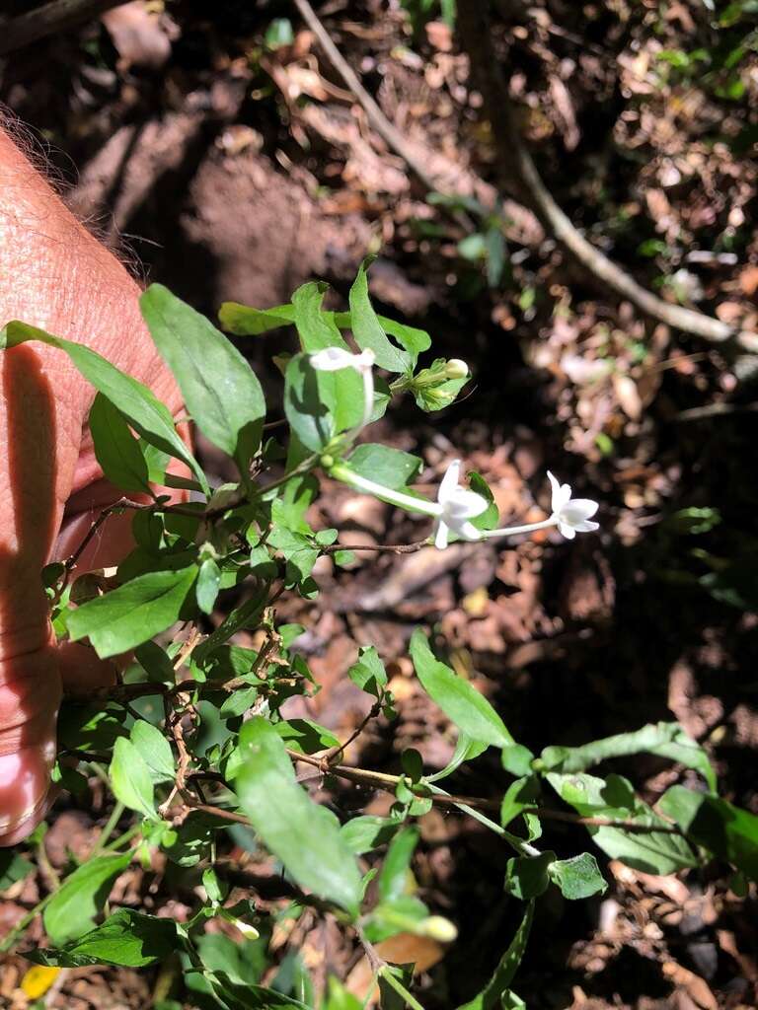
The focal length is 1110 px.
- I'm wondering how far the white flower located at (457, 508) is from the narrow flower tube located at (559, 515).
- 2.9 centimeters
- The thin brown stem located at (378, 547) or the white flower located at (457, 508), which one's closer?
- The white flower
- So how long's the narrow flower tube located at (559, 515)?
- 2.2 centimeters
